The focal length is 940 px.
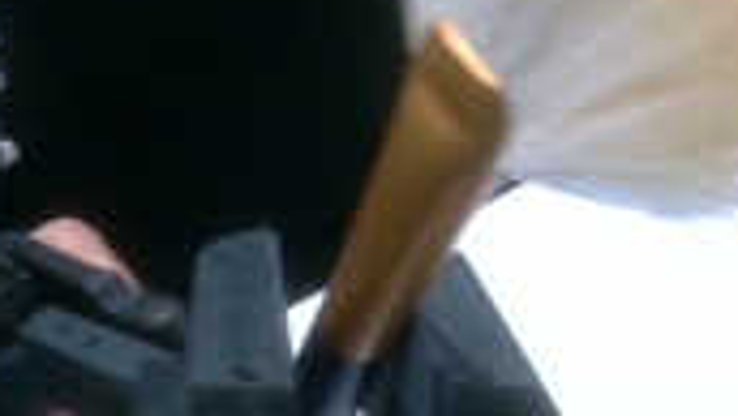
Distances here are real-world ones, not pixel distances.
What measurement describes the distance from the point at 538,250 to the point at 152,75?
1.777 feet

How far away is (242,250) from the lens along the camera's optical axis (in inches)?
3.82

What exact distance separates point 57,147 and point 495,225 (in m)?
0.519

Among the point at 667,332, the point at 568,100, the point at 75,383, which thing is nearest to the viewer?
the point at 568,100

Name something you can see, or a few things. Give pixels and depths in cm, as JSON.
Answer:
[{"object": "brush", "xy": [401, 216], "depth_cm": 7.3}]

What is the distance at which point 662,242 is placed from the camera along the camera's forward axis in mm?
480

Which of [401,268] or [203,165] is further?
[203,165]

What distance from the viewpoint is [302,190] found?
102.5cm

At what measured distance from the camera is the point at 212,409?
0.073 m

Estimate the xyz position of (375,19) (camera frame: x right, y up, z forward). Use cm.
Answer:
(0.3, 20.4, 103.1)

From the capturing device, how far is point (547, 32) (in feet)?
0.219

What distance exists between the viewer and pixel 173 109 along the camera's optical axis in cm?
94.2

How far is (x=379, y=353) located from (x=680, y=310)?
0.370 meters

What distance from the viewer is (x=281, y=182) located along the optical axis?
1.013 meters

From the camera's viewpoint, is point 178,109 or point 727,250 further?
point 178,109

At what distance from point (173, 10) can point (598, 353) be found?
64.1 cm

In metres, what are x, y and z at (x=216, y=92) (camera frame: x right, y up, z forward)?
(-0.160, 0.120, 0.960)

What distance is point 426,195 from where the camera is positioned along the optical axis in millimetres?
70
